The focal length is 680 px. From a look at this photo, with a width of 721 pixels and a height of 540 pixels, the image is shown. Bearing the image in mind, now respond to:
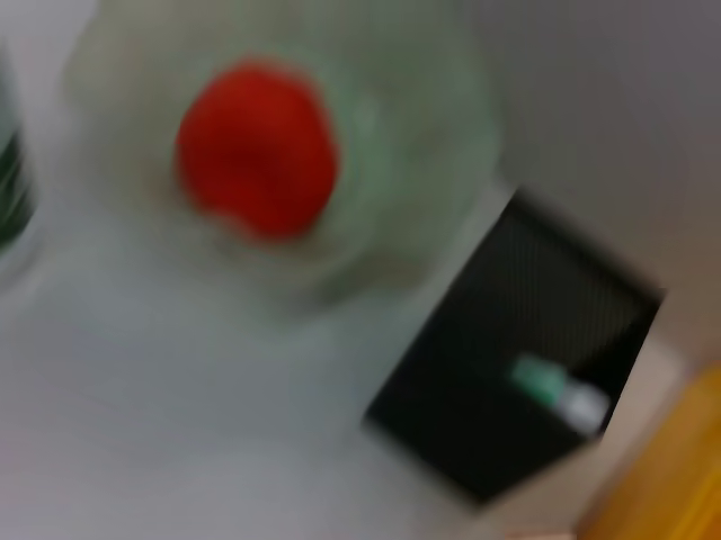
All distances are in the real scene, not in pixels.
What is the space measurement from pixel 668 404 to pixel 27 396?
1.058 feet

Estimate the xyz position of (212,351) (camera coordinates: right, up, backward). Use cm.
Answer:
(-7.4, -3.8, -32.7)

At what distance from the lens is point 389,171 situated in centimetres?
39.5

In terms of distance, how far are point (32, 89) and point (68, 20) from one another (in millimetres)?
54

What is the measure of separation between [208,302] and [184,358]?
0.03m

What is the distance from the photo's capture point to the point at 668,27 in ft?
1.06

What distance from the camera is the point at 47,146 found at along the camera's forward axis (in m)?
0.36

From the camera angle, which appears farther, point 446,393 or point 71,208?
point 71,208

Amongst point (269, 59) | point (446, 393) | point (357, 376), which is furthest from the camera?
point (269, 59)

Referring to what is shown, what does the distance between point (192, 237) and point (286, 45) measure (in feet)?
0.46

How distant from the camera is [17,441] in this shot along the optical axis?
287 mm

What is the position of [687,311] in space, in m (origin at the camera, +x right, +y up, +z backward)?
(0.187, -0.023, -0.404)

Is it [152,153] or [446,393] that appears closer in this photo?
[446,393]

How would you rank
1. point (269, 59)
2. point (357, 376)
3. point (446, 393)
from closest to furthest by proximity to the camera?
point (446, 393)
point (357, 376)
point (269, 59)

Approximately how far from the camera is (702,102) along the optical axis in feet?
1.09

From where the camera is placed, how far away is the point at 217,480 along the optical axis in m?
0.30

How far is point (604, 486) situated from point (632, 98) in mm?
199

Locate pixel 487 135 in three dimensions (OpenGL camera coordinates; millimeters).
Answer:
(66, 76, -380)

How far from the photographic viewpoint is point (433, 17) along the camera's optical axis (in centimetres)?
39.1

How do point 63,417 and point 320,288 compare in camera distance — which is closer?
point 63,417

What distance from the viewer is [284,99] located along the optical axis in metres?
0.31

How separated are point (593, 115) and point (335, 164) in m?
0.15

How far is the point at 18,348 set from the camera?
0.30 meters
